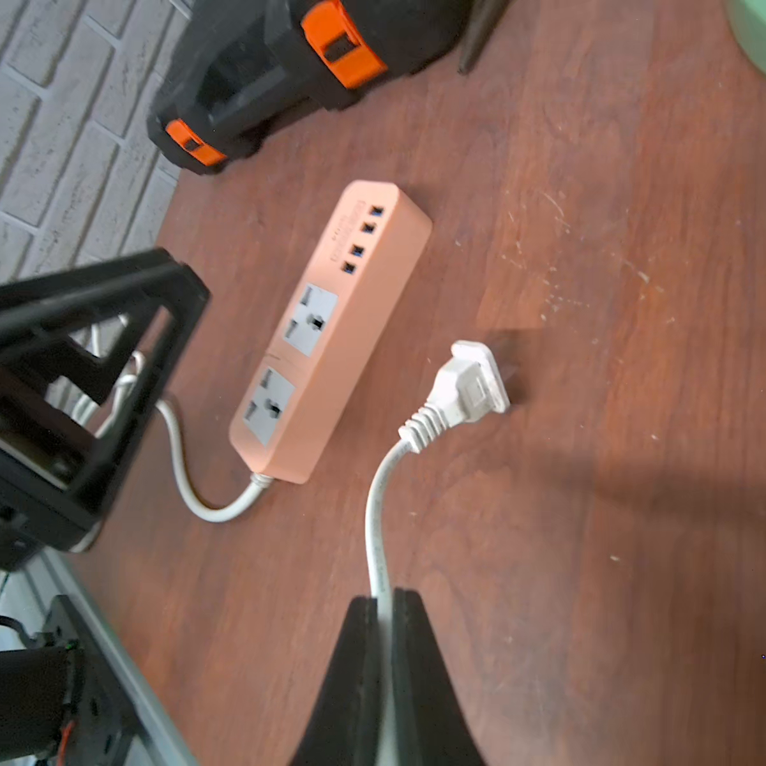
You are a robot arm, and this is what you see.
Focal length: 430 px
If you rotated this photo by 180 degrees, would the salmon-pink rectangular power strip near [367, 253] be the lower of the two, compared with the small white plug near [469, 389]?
yes
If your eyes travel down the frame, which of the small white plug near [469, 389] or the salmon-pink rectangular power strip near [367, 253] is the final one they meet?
the small white plug
